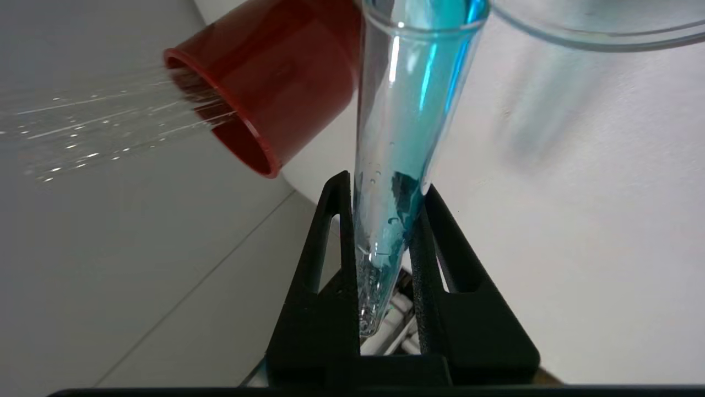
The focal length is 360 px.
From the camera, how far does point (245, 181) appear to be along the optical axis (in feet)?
1.649

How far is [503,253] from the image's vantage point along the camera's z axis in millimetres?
270

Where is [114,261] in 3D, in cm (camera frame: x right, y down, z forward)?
(-26.9, 7.5, 40.4)

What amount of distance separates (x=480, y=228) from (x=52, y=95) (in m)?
0.356

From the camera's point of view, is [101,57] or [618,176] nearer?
[618,176]

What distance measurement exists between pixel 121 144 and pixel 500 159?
34.4 cm

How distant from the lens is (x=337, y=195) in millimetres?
121

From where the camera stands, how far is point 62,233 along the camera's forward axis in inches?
13.60

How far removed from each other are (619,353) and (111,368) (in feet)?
1.882

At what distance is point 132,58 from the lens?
0.316 m

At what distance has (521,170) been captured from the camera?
19.4 cm

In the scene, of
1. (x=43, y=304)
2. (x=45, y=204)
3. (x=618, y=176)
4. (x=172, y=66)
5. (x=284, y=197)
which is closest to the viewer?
(x=618, y=176)

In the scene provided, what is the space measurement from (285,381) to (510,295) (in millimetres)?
289

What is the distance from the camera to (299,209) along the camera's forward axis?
64.1 cm

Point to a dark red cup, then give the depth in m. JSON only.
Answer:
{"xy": [264, 82], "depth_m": 0.163}

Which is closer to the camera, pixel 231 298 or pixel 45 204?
pixel 45 204

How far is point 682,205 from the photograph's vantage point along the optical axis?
14.5 centimetres

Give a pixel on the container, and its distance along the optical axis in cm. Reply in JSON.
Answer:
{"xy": [595, 27], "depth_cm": 12.2}

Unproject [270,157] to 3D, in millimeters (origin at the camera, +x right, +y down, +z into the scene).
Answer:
(-39, -19, 178)
